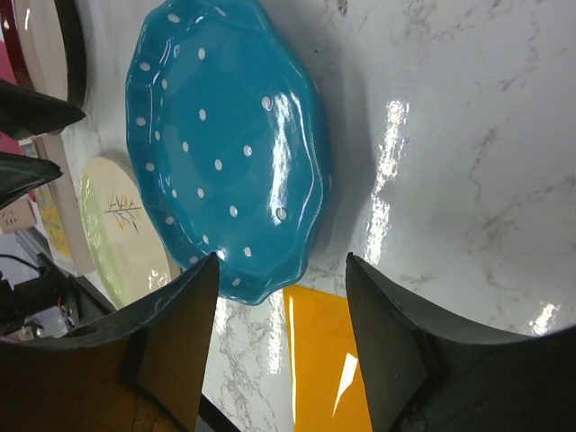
**Question:** Across the image, toward the cream plate at pixel (x=132, y=265), which way does the orange board at pixel (x=328, y=393) need to go? Left or right?
**Answer:** left

**Question:** Against the cream plate at pixel (x=132, y=265) as a reference, what is the depth of the orange board at pixel (x=328, y=393) relative to the camera? Answer farther or closer.
**Answer:** closer

**Question:** In this photo, which way must the cream plate at pixel (x=132, y=265) travel vertically to reach the orange board at pixel (x=328, y=393): up or down?
**Answer:** down

